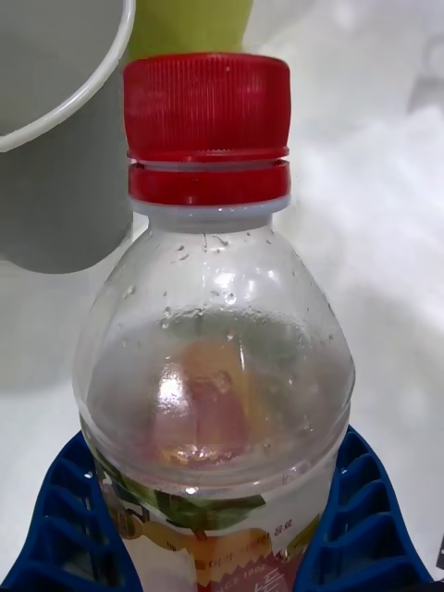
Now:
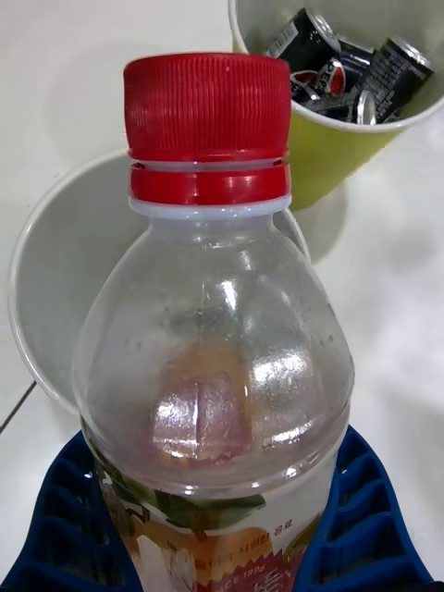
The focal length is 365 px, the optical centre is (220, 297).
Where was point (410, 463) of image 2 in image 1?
[358, 355]
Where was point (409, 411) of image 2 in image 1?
[349, 295]
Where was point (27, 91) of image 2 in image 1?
out of view
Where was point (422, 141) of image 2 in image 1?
[329, 23]
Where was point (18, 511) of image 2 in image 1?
out of view
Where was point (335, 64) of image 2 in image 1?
out of view
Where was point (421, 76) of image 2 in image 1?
out of view
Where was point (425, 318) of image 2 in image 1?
[355, 195]
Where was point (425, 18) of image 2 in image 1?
out of view
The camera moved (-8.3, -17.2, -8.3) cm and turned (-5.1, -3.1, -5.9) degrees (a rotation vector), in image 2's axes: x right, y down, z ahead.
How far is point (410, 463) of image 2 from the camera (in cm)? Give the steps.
Match in image 1: (358, 355)
Lens distortion: small
Corrected for the turn = (358, 355) rotated by (5.1, 3.1, 5.9) degrees = (374, 338)
Disparity in y = 338 - 463 = -125 px
Pixels from centre = 338 - 297 = 41 px
Depth = (focal length * move down - pixels from centre * move ahead) / disparity = (365 * (-17.2) - 41 * (-8.3)) / (-125) = (-6278 - (-340.3)) / (-125) = -5937.7 / (-125) = 47.5 cm
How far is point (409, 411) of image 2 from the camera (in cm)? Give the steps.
Match in image 1: (349, 295)
Lens distortion: small
Corrected for the turn = (349, 295) rotated by (5.1, 3.1, 5.9) degrees = (373, 277)
Disparity in y = 277 - 411 = -134 px
Pixels from centre = 277 - 297 = -20 px
Depth = (focal length * move down - pixels from centre * move ahead) / disparity = (365 * (-17.2) - (-20) * (-8.3)) / (-134) = (-6278 - 166) / (-134) = -6444 / (-134) = 48.1 cm
